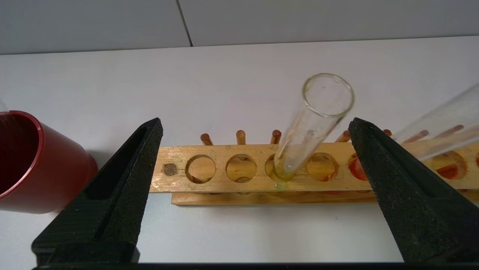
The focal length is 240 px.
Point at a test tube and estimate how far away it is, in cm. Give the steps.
Pixel: (444, 130)
Opposite edges: (434, 109), (457, 147)
Size in the image = sqrt((457 - 434)**2 + (147 - 109)**2) = 44 px
Actual size ~ 1.8 cm
Distance from the camera = focal length * actual size / size in the image = 240 * 1.8 / 44 = 9.8 cm
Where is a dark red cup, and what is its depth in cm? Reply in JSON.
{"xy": [49, 168], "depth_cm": 20.2}
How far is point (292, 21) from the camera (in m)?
0.308
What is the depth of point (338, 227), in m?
0.242
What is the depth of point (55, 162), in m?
0.208
